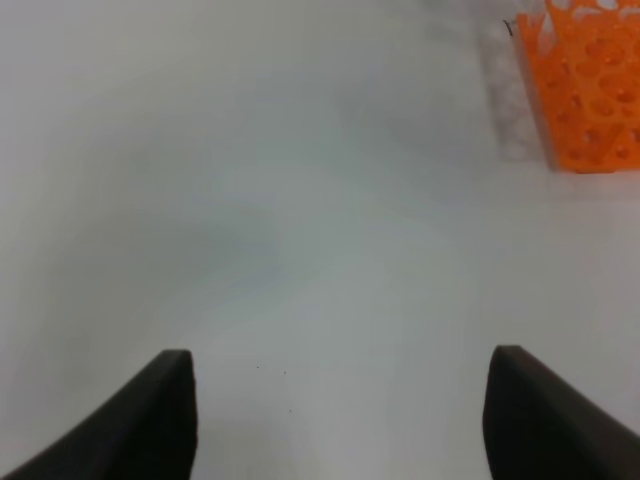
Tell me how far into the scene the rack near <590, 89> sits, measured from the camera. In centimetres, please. 41.6cm
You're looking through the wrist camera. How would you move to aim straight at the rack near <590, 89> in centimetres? 17.9cm to the right / 0.9cm up
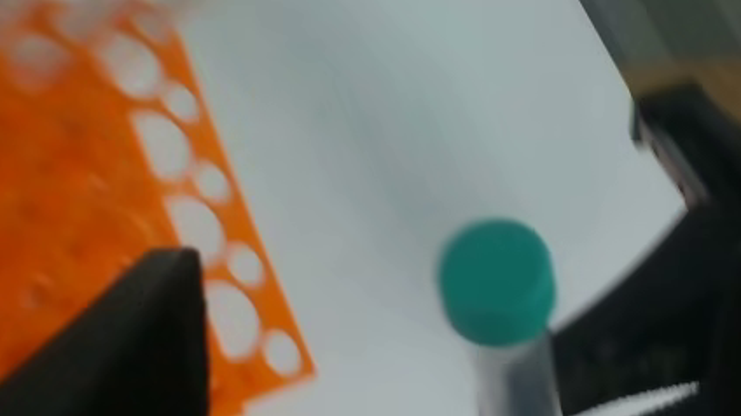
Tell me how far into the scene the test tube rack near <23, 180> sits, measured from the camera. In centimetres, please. 37.9cm
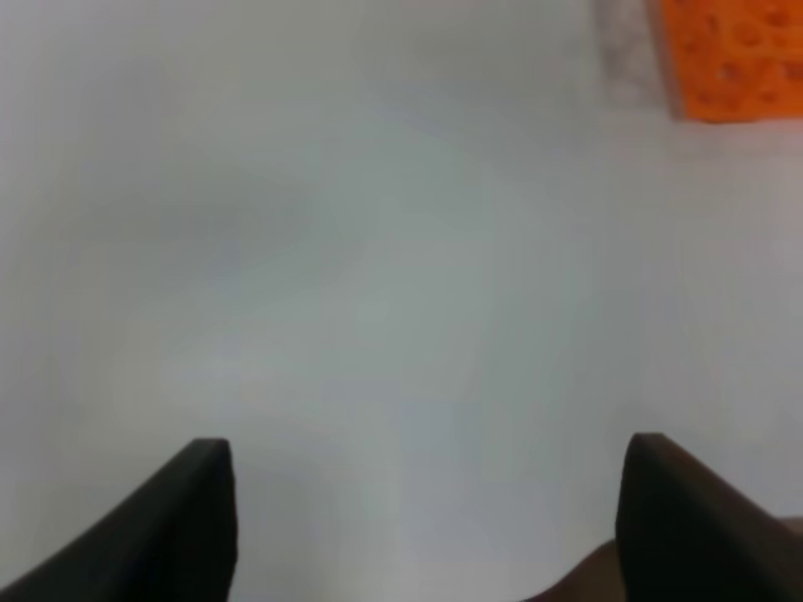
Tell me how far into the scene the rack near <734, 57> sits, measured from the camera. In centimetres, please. 38.5cm
